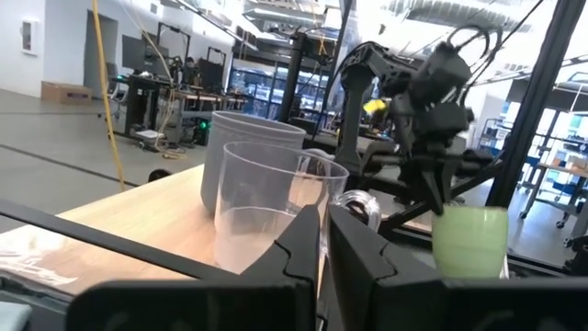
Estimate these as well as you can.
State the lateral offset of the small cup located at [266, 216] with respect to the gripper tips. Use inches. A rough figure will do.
1 in left
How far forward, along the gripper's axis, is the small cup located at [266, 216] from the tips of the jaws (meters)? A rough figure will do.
About 0.04 m
